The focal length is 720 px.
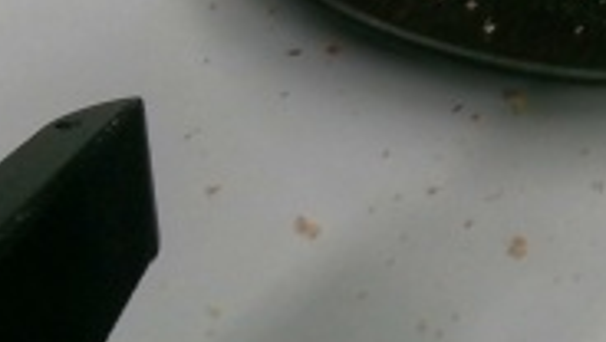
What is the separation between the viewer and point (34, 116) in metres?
0.167

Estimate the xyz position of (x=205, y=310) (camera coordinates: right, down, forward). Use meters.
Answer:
(-0.018, 0.027, 0.145)

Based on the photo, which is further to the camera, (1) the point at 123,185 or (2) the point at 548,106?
(2) the point at 548,106

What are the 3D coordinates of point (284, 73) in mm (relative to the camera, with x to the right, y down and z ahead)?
(-4, -23, 170)

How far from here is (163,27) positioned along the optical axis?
0.583ft

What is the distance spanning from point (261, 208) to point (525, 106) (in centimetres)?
6.5

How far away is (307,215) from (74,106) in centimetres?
6.0

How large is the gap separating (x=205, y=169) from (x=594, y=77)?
0.085 metres

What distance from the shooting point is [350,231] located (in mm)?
151

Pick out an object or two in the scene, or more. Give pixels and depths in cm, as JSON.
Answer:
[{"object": "plate", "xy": [475, 4], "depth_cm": 15.6}]

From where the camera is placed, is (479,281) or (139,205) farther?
(479,281)

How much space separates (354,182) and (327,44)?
0.038 m

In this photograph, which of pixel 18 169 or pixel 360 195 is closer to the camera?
pixel 18 169

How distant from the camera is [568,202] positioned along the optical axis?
15.2 centimetres

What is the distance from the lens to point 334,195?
6.11 inches

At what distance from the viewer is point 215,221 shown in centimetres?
15.4

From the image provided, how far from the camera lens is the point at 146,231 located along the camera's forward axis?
0.098m

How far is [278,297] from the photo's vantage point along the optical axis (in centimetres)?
14.6
